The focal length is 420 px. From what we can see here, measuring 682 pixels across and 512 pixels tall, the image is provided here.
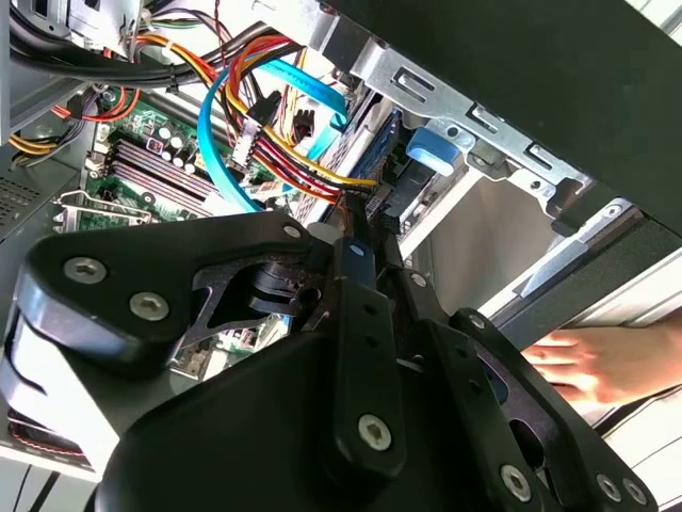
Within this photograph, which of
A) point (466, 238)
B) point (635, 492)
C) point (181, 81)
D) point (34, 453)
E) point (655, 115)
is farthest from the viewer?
point (34, 453)

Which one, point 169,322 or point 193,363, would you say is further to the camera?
point 193,363

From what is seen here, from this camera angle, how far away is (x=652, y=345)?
15.42 inches

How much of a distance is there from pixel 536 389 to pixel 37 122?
1.244 feet

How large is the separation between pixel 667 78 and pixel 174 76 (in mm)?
225

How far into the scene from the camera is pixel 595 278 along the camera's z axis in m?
0.15

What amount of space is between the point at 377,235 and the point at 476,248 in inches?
4.62

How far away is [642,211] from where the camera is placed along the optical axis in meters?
0.14

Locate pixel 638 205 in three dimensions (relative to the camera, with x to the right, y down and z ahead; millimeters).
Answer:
(93, -15, 130)

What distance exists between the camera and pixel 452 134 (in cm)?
13.8

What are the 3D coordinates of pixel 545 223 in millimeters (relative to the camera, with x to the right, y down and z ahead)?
(85, -12, 173)

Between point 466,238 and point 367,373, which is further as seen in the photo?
point 466,238

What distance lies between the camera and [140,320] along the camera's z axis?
68 mm

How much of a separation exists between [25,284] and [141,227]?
0.079 feet

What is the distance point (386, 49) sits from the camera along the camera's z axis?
0.11 m

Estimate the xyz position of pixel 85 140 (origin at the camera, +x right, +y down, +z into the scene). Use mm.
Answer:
(-201, -90, 331)

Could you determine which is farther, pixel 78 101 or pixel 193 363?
pixel 193 363

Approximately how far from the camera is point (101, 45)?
0.795 ft

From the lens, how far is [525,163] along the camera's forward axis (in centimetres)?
13.1

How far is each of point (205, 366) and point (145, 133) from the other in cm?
26.2

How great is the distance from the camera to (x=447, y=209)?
0.16 meters

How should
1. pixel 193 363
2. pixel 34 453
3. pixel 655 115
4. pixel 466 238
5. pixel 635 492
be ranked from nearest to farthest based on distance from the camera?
pixel 635 492 < pixel 655 115 < pixel 466 238 < pixel 34 453 < pixel 193 363

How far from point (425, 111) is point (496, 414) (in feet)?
0.28
